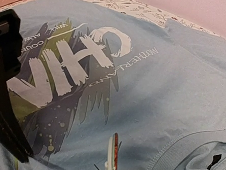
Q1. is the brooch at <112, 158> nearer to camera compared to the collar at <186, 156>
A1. yes

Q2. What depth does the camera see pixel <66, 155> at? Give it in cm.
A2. 14.2 cm

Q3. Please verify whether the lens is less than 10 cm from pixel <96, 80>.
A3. no

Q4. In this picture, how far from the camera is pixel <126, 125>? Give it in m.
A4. 0.178 m

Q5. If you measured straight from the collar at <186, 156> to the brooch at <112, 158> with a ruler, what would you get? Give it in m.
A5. 0.100 m

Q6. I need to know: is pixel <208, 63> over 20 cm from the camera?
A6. yes

